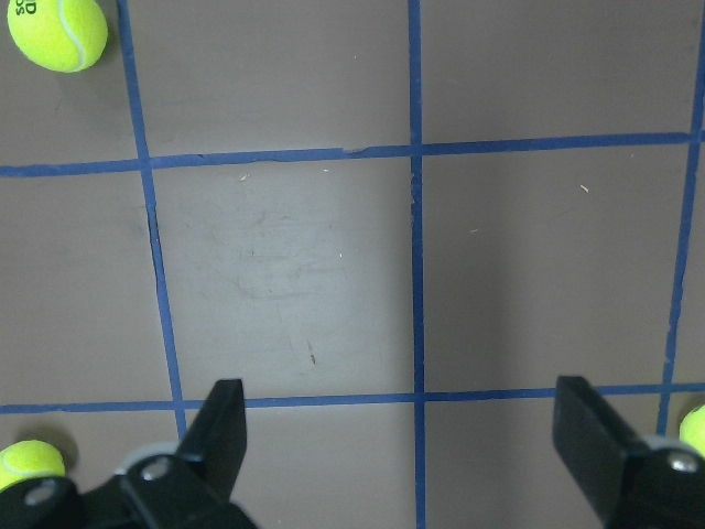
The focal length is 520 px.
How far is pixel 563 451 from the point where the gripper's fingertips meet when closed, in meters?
0.049

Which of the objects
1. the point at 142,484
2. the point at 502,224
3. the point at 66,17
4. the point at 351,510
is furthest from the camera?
the point at 351,510

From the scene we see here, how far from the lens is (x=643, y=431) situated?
20.14 inches

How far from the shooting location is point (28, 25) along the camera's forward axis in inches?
14.43

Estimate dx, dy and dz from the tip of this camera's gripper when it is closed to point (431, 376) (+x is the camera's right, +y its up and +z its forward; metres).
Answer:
(0.056, -0.072, 0.341)

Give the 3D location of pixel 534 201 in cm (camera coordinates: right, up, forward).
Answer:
(15.3, 5.4, 45.6)

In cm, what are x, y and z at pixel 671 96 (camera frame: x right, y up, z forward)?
(26.1, 14.0, 43.3)

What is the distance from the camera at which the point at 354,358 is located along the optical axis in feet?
1.630

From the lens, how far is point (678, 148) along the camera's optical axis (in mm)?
444

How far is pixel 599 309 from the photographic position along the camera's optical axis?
48.1cm

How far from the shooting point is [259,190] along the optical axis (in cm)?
45.7

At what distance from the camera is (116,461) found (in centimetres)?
52.9

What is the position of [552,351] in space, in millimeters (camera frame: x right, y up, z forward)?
(182, -85, 492)

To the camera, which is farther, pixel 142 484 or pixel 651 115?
pixel 651 115

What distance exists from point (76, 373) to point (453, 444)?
1.246 ft

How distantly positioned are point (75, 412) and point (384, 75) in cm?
44.3

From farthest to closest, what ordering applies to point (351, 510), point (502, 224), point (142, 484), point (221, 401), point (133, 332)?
point (351, 510) > point (133, 332) > point (502, 224) > point (221, 401) > point (142, 484)

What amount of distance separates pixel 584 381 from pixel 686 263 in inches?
16.11

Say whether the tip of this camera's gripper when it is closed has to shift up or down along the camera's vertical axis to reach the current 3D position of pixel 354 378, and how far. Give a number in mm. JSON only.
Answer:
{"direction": "down", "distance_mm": 74}

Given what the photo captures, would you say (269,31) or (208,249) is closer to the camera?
(269,31)

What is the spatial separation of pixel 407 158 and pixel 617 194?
189 millimetres

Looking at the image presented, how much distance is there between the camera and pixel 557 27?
0.421m

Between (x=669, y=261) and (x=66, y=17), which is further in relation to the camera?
(x=669, y=261)

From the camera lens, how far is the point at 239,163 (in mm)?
452

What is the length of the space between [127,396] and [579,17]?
53.6 centimetres

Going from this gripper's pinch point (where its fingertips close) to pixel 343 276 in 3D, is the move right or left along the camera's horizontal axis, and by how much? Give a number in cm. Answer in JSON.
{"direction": "left", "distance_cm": 2.9}

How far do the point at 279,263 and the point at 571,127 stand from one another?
0.283 meters
